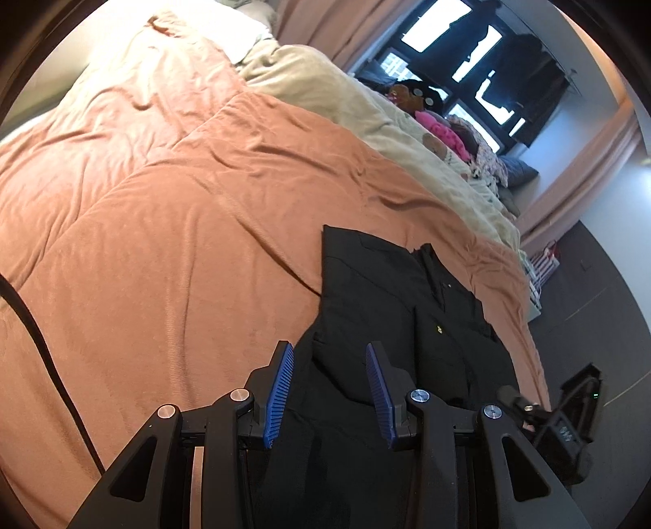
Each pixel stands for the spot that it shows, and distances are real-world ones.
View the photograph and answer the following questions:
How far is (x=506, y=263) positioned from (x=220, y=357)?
35.68 inches

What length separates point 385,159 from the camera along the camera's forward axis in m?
0.594

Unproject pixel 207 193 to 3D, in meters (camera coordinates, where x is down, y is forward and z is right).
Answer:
(-0.121, 0.303, -0.164)

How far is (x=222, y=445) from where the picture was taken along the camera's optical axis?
52 millimetres

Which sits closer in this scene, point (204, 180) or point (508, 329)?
point (204, 180)

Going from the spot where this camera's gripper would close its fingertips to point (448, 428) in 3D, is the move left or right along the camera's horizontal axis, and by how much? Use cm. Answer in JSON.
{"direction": "right", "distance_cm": 3.6}

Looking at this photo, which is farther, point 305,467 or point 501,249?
point 501,249

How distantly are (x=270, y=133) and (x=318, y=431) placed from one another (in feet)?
1.789

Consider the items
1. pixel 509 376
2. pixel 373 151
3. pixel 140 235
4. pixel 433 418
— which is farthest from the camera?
pixel 373 151

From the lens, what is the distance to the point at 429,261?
1.505 ft

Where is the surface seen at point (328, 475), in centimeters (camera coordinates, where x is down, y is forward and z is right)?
(16.2, 16.2, 0.3)

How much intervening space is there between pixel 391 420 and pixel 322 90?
2.792 ft

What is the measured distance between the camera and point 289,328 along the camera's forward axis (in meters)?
0.257

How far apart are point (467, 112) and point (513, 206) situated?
0.933m

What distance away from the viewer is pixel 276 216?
0.352 metres

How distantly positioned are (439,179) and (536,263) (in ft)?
4.032

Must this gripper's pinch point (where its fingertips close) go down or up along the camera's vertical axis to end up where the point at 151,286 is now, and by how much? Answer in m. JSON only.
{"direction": "up", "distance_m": 0.030}

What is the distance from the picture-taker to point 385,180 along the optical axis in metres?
0.585

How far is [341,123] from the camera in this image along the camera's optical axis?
68.5 cm

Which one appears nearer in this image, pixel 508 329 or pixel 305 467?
pixel 305 467

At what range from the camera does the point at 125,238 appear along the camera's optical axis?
0.661 ft

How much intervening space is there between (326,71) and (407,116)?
0.748 meters

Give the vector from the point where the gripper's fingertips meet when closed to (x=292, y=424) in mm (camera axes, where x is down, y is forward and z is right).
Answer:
(83, 50, -27)

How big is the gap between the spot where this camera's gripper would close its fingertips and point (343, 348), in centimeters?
12.1

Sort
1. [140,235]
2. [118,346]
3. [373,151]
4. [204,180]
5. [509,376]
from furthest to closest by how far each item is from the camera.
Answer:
1. [373,151]
2. [509,376]
3. [204,180]
4. [140,235]
5. [118,346]

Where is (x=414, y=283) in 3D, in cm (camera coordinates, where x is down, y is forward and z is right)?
(0.4, 40.8, 15.1)

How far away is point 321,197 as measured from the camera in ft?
1.476
